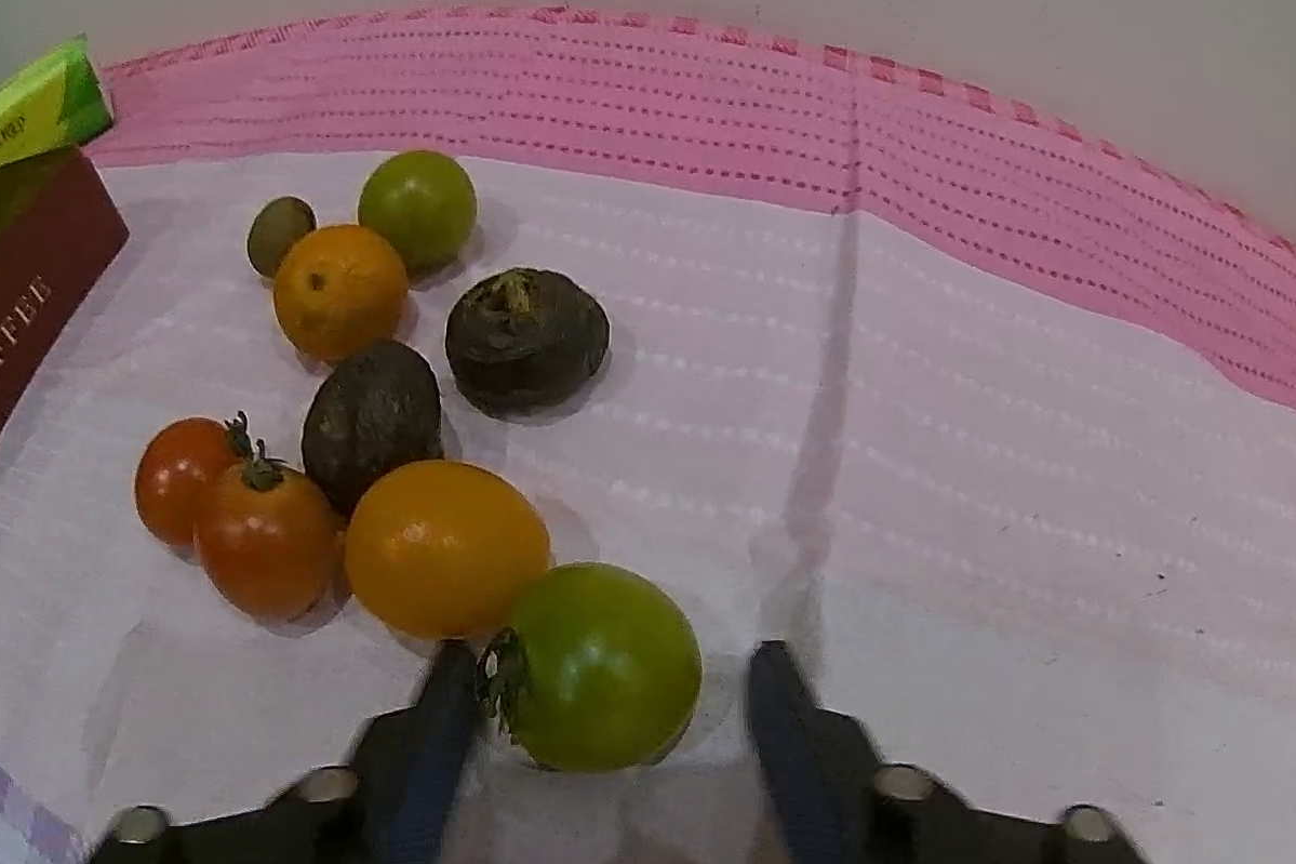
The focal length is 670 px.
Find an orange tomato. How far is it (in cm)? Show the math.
Pixel: (444, 547)
Opposite edges: (384, 624), (498, 477)
Apparent size = √((498 − 384)² + (624 − 477)²) = 186 px
True size ≈ 3.4 cm
Distance from the camera = focal length × true size / apparent size = 670 × 3.4 / 186 = 12.2 cm
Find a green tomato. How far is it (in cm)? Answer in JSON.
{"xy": [600, 669], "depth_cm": 10.0}
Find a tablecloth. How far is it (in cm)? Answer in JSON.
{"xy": [992, 453], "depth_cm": 15.3}
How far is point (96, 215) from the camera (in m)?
0.193
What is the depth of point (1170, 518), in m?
0.142
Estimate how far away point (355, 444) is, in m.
0.130
